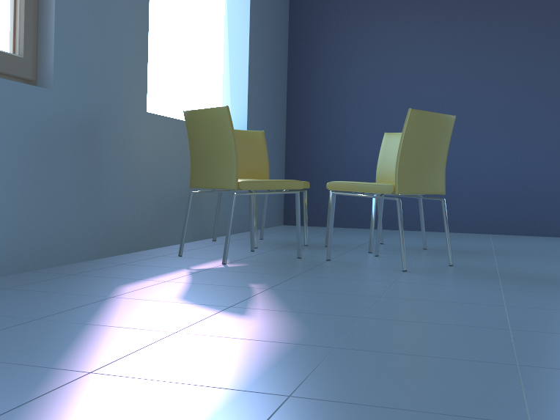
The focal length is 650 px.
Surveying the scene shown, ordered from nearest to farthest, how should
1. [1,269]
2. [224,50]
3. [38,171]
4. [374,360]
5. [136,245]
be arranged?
1. [374,360]
2. [1,269]
3. [38,171]
4. [136,245]
5. [224,50]

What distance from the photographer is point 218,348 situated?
4.69 ft

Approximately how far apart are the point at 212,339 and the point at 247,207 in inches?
130

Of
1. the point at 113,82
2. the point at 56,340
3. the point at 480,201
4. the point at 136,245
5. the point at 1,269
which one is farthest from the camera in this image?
the point at 480,201

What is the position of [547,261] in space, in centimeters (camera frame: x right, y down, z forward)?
(138, 26, 331)

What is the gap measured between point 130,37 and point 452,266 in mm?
1886

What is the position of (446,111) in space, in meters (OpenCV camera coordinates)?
(1.36, -0.81, 5.26)

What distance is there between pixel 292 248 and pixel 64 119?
147 centimetres

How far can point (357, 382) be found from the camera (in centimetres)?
120

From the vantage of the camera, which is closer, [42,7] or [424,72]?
[42,7]

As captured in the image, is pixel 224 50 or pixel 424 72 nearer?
pixel 224 50

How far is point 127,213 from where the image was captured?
320 centimetres

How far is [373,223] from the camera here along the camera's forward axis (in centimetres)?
350

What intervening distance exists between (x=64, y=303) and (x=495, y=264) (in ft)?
6.70

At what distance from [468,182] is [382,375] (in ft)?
13.9

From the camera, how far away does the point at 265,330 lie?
161cm

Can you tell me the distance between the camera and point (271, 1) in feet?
17.0

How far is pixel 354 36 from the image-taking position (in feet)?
17.9

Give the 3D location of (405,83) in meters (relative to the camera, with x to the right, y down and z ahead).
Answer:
(1.05, -1.05, 5.35)

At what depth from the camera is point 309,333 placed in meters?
1.59

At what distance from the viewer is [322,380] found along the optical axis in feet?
3.99

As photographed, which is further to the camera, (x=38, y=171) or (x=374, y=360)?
(x=38, y=171)

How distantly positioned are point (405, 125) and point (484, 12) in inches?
114
